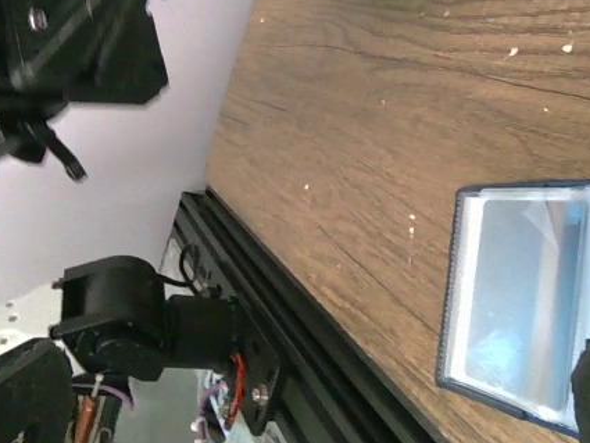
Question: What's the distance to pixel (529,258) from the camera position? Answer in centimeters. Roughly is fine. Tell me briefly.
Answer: About 24cm from the camera.

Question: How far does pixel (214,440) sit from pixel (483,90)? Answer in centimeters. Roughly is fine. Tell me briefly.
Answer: Roughly 39cm.

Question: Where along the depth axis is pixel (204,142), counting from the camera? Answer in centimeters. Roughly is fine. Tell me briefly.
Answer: Close to 76cm.

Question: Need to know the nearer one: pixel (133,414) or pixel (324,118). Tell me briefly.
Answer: Closer: pixel (324,118)

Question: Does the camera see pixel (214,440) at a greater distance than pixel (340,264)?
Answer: yes

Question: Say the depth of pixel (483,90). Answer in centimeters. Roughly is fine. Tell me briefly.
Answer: 29cm.

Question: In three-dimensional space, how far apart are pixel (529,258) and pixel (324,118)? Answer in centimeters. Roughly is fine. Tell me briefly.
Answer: Best guess: 24cm.

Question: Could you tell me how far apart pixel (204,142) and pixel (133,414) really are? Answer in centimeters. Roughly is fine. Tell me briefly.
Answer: Close to 39cm.

